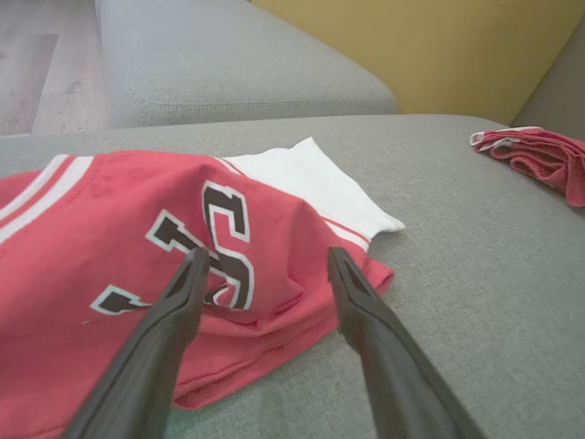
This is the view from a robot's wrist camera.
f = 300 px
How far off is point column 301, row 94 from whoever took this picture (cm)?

54.3

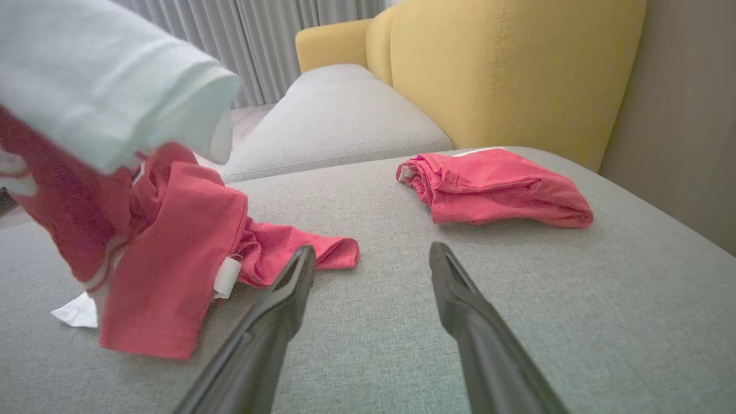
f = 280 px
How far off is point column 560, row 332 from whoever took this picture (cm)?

18.5

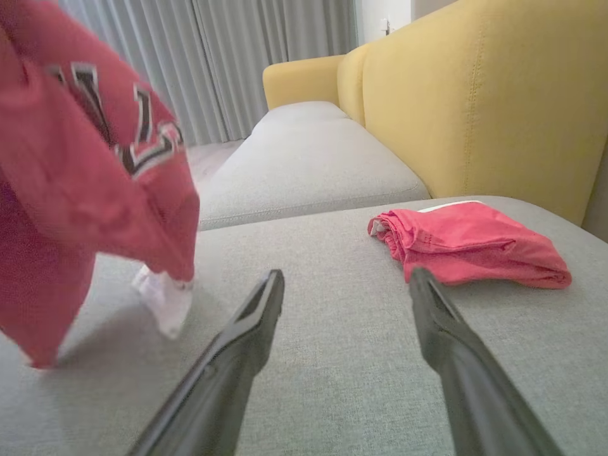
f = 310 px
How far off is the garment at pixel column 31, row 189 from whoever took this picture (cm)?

18.8

